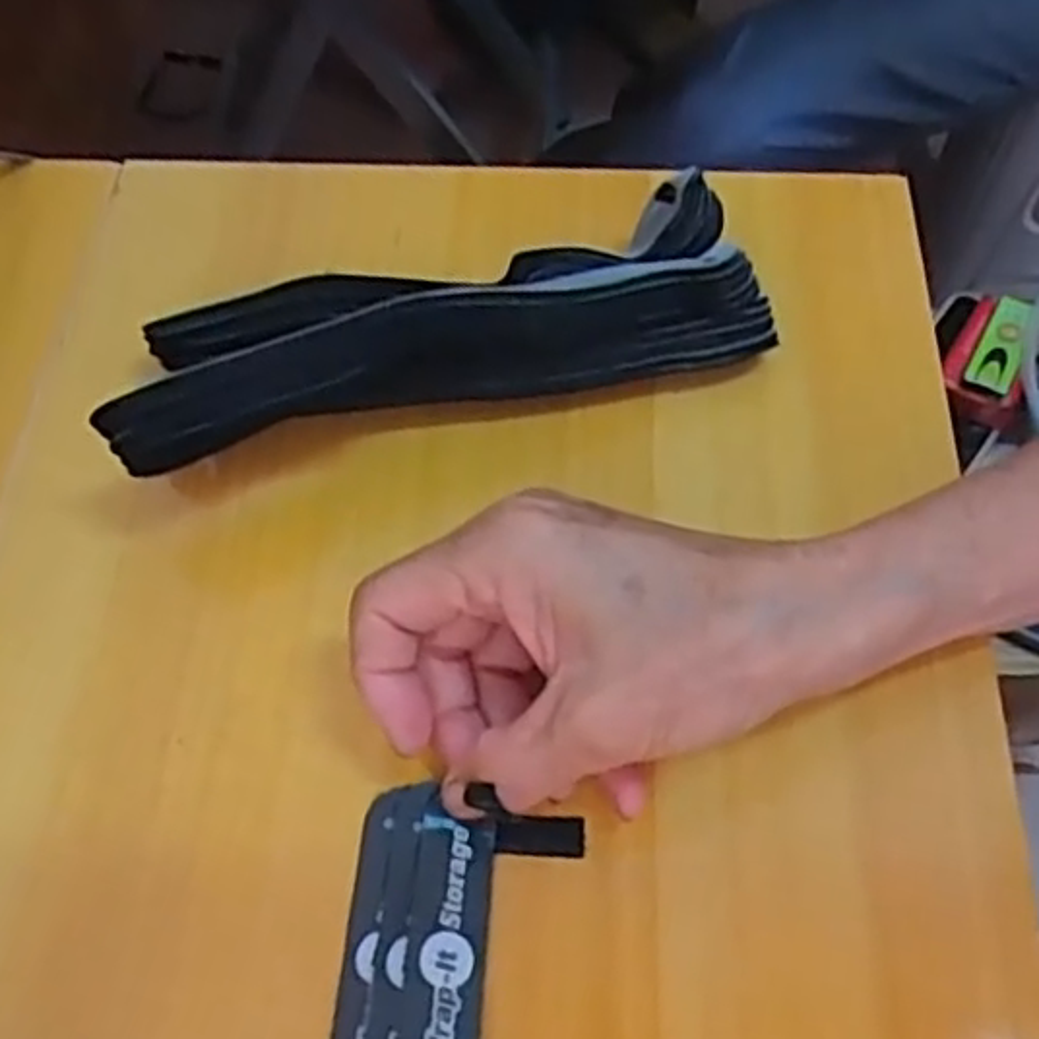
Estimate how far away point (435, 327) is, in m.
0.318
